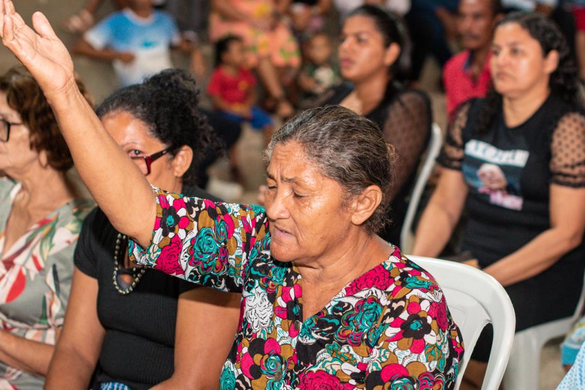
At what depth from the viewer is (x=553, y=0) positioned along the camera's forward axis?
25.9 feet

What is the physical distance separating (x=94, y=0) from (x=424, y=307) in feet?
18.8

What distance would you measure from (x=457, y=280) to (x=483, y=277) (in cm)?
8

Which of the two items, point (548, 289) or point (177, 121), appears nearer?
point (177, 121)

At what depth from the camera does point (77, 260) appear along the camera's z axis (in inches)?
96.8

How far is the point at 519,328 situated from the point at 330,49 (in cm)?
481

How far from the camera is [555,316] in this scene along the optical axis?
3.15m

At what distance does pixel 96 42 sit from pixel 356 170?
17.1 feet

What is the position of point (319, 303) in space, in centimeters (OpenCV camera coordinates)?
(5, 20, 191)

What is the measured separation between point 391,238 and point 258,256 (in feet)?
5.00

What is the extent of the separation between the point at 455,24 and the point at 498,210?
188 inches

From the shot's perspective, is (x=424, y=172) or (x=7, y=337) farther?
(x=424, y=172)

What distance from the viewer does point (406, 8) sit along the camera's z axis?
8115mm

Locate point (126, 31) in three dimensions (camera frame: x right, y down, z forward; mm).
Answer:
(-1071, -1059, 6756)

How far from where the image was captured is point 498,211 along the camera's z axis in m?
3.26

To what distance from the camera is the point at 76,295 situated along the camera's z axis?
245 cm

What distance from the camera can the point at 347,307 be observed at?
1849 millimetres

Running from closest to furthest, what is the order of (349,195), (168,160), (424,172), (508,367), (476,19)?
(349,195) → (168,160) → (508,367) → (424,172) → (476,19)

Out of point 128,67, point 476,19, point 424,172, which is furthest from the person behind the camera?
point 128,67

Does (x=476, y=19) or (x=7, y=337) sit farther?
(x=476, y=19)

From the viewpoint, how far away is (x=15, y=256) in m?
2.77

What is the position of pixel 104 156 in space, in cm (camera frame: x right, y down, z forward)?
(-31, -6, 175)

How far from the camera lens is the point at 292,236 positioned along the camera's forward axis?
185 cm
